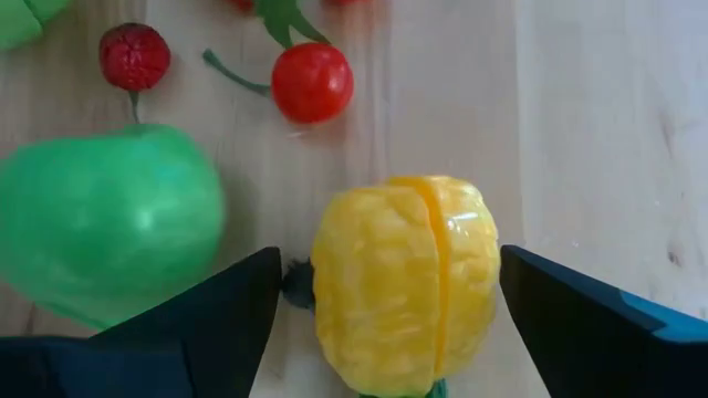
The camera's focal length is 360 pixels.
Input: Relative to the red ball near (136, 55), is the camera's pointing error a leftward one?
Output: No.
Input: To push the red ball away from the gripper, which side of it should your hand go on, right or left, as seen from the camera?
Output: Right.
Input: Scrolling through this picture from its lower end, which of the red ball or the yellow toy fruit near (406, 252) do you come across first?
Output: The yellow toy fruit.
